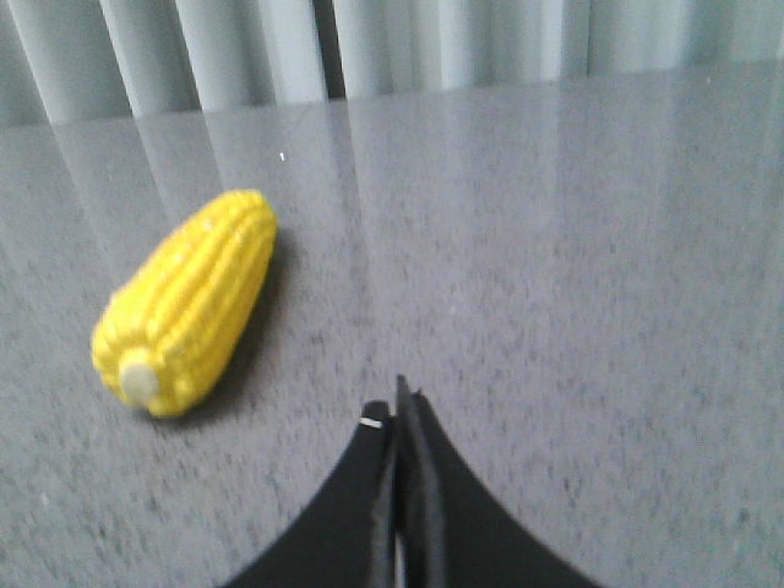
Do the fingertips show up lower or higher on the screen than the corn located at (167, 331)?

lower

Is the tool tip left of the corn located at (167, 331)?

no

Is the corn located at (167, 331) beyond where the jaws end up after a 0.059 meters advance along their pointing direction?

yes

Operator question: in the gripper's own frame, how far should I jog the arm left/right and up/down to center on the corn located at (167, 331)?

left by 0.084 meters / down by 0.024 meters

